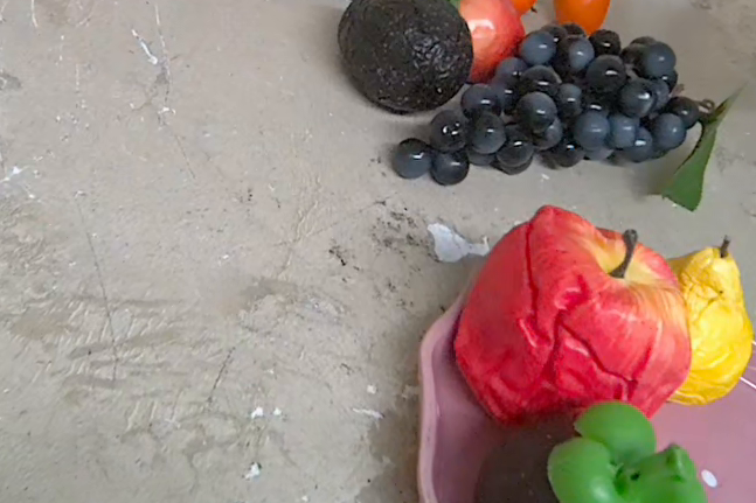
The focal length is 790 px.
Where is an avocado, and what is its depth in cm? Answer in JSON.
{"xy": [402, 36], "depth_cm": 37.6}
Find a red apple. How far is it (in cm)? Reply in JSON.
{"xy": [573, 318], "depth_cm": 24.5}
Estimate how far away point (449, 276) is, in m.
0.343
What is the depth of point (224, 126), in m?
0.368
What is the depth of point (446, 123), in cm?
36.9
